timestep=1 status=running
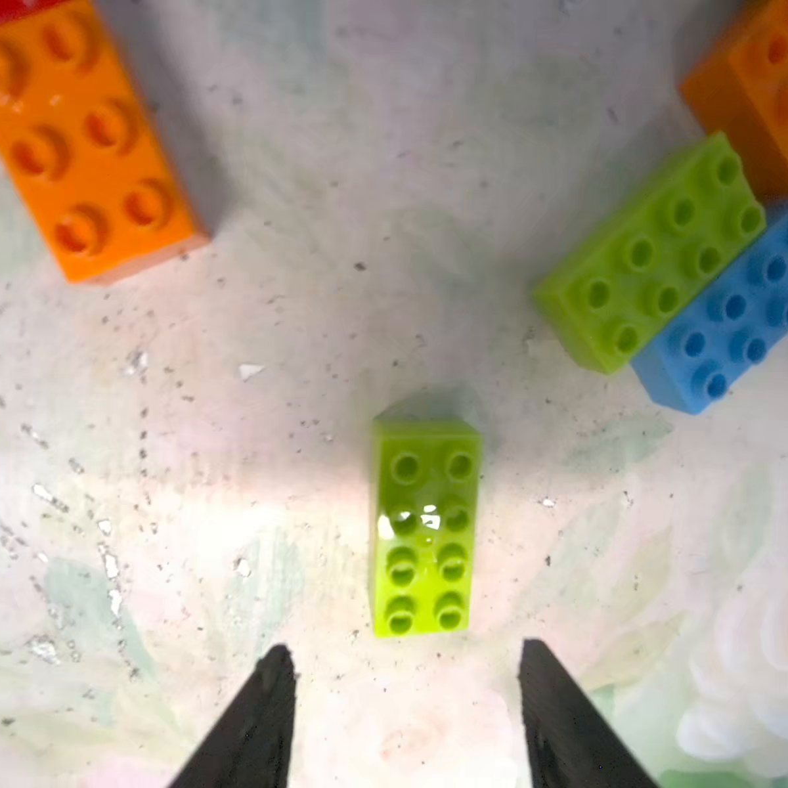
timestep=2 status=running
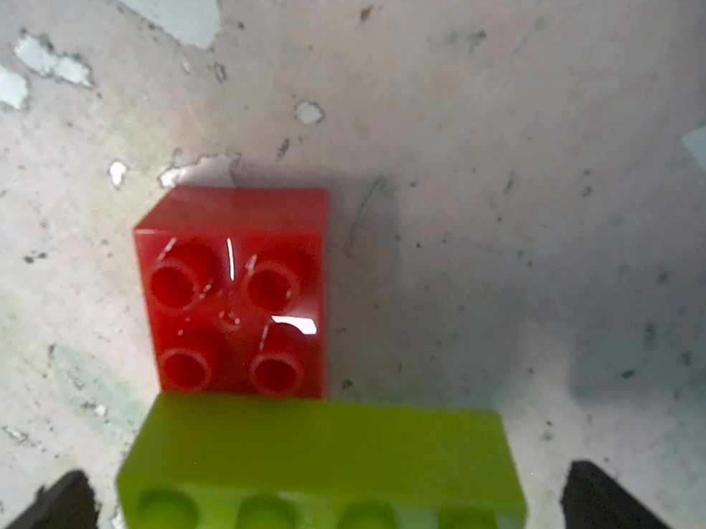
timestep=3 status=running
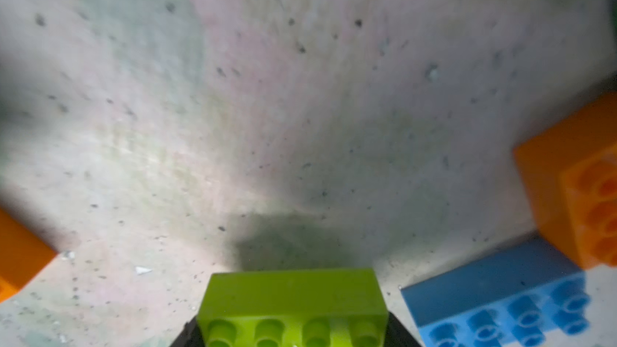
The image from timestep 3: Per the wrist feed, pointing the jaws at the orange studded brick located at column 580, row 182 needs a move up.
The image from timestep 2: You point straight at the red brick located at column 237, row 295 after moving 1.4 cm to the left and 3.8 cm up.
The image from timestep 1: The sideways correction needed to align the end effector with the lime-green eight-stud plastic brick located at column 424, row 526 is 0.8 cm to the right.
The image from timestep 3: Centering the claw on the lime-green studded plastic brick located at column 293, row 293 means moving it 0.2 cm to the right and 1.9 cm up.
